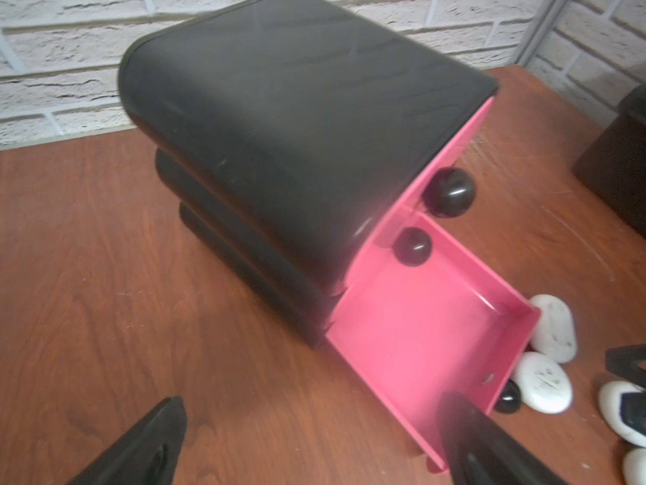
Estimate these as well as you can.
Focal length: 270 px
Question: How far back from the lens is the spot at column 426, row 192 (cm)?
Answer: ~17 centimeters

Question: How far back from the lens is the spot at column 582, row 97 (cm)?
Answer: ~57 centimeters

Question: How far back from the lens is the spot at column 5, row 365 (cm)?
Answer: ~23 centimeters

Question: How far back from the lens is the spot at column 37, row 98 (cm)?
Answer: ~37 centimeters

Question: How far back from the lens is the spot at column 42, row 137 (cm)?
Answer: ~40 centimeters

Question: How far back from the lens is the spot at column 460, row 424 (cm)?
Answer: ~8 centimeters

